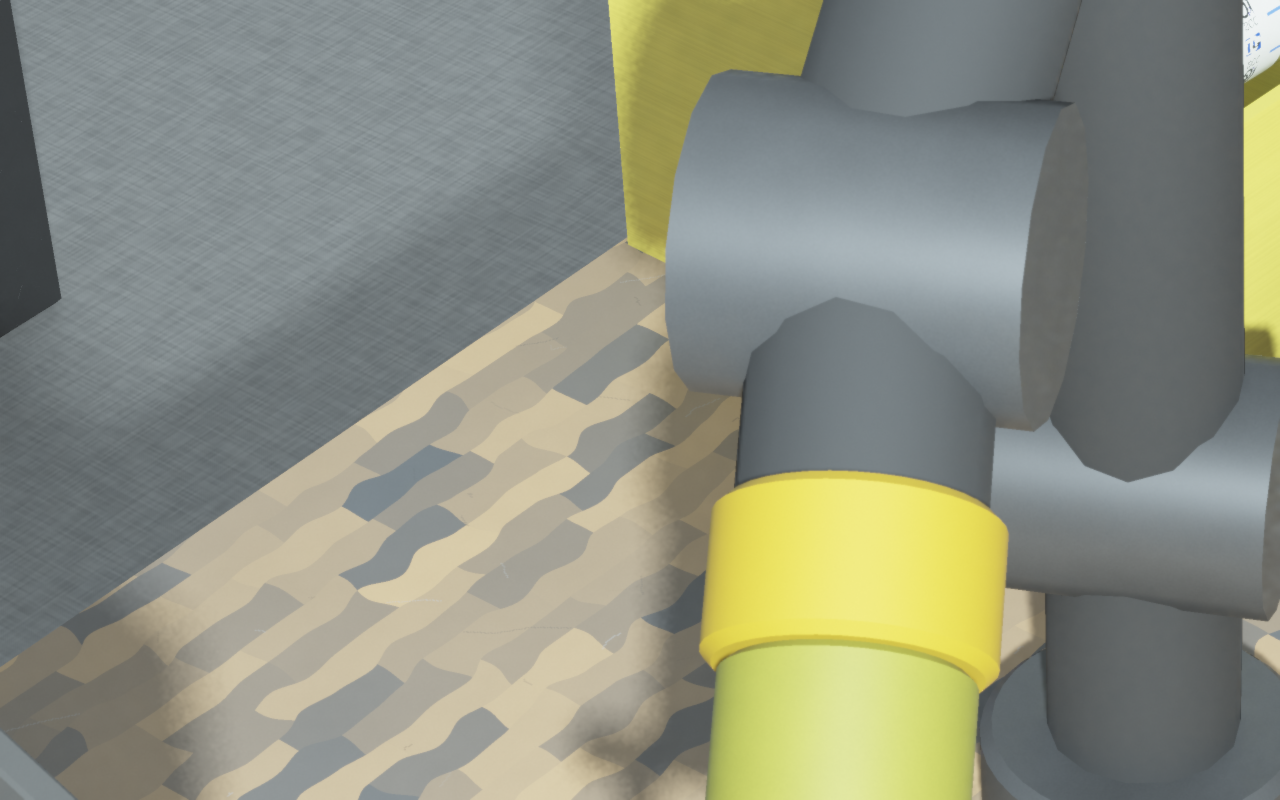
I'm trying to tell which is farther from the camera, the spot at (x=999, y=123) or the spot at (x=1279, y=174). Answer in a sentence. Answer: Of the spot at (x=999, y=123) and the spot at (x=1279, y=174), the more distant from the viewpoint is the spot at (x=1279, y=174).
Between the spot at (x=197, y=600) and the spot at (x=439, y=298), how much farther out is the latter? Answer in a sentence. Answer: The depth gap between the spot at (x=197, y=600) and the farther spot at (x=439, y=298) is 1.80 m.
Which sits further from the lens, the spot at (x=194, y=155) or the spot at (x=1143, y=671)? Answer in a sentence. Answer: Out of the spot at (x=1143, y=671) and the spot at (x=194, y=155), the one further from the camera is the spot at (x=194, y=155).
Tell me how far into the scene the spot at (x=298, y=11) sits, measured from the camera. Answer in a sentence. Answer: The z-distance from the camera to the spot at (x=298, y=11) is 3.76 m.
